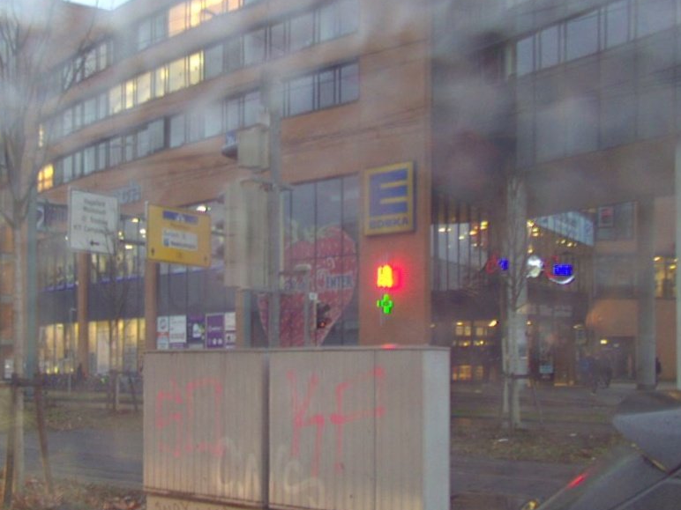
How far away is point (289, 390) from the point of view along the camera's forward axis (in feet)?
19.2

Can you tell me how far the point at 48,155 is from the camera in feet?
26.9

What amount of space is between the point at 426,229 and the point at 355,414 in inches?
1385

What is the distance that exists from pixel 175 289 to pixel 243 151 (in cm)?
2460

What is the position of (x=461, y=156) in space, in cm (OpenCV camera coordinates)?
(543, -436, 4336)

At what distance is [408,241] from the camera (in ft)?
134

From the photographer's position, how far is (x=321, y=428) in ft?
18.8

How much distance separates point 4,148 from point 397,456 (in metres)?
4.83

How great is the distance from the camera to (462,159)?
142ft

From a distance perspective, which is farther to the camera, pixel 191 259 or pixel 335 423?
pixel 191 259

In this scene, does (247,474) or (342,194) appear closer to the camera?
(247,474)

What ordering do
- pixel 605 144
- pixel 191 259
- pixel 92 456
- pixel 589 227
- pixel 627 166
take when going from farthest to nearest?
pixel 589 227, pixel 627 166, pixel 605 144, pixel 191 259, pixel 92 456

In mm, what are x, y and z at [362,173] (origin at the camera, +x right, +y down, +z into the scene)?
(910, -3616, 41996)

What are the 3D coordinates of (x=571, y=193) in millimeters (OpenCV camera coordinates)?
(10982, -2792, 46511)

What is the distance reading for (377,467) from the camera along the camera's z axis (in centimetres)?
550

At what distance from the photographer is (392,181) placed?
41131mm

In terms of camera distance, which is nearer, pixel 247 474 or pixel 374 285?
pixel 247 474

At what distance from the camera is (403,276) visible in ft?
133

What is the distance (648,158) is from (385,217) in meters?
10.7

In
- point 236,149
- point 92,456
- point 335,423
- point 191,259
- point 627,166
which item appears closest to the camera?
point 335,423

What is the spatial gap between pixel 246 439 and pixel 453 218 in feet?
156

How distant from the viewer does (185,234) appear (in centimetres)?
3381

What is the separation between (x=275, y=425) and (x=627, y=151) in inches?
1365
